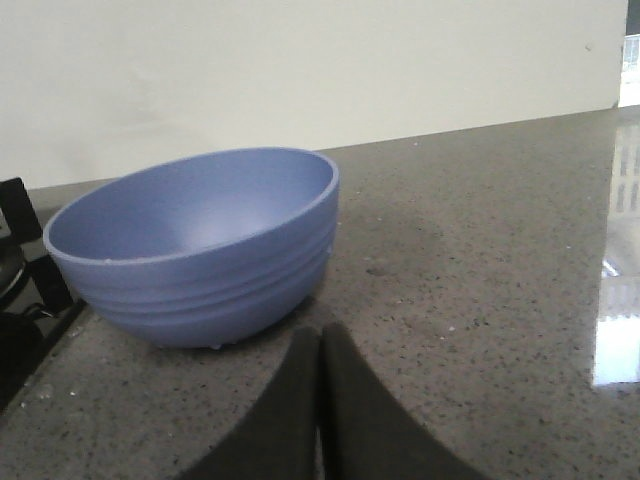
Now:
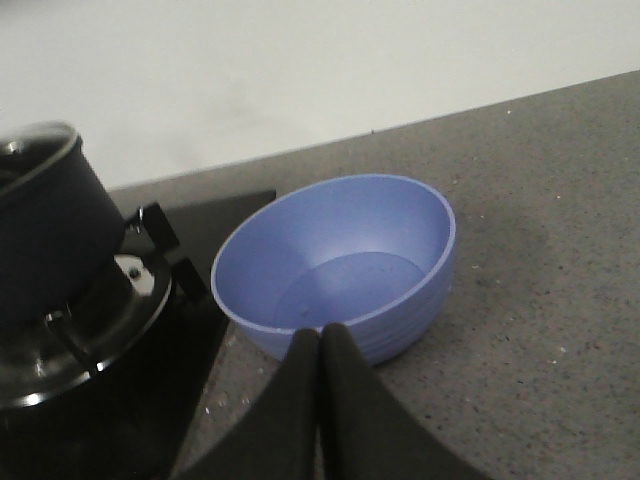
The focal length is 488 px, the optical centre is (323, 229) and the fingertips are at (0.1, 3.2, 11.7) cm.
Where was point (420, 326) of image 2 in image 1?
[286, 285]
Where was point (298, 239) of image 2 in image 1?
[172, 217]
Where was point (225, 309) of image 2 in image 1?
[54, 250]
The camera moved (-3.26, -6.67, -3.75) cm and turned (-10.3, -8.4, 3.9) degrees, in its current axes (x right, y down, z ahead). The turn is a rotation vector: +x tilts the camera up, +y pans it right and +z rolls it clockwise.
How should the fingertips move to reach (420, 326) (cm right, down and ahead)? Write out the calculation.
In image 1: (286, 285)
Lens distortion: small
With the camera's turn undone = (286, 285) rotated by (10.3, 8.4, -3.9) degrees = (359, 197)
Parallax in y = 197 - 326 = -129 px
Pixels from centre = 197 - 229 = -32 px
Depth = (focal length * move down - pixels from centre * move ahead) / parallax = (488 * (-6.67) - (-32) * (-3.75)) / (-129) = (-3254.96 - 120) / (-129) = -3374.96 / (-129) = 26.2 cm
Right of the camera = (x - centre x) * depth / focal length = (420 - 323) * 26.2 / 488 = 5.2 cm
Down from the camera = (y - centre y) * depth / focal length = (326 - 229) * 26.2 / 488 = 5.2 cm
From the fingertips = (right, down, depth) - fingertips = (5.2, 5.2, 26.2) - (0.1, 3.2, 11.7) = (5.1, 2.0, 14.5) cm
Between the fingers? no
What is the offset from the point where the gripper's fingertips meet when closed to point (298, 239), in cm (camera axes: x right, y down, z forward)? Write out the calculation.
In image 1: (172, 217)
Lens distortion: small
With the camera's turn undone = (172, 217) rotated by (10.3, 8.4, -3.9) degrees = (242, 138)
Parallax in y = 138 - 239 = -101 px
Pixels from centre = 138 - 229 = -91 px
Depth = (focal length * move down - pixels from centre * move ahead) / parallax = (488 * (-6.67) - (-91) * (-3.75)) / (-101) = (-3254.96 - 341.25) / (-101) = -3596.21 / (-101) = 35.6 cm
Right of the camera = (x - centre x) * depth / focal length = (298 - 323) * 35.6 / 488 = -1.8 cm
Down from the camera = (y - centre y) * depth / focal length = (239 - 229) * 35.6 / 488 = 0.7 cm
From the fingertips = (right, down, depth) - fingertips = (-1.8, 0.7, 35.6) - (0.1, 3.2, 11.7) = (-1.9, -2.5, 23.9) cm
Between the fingers? no
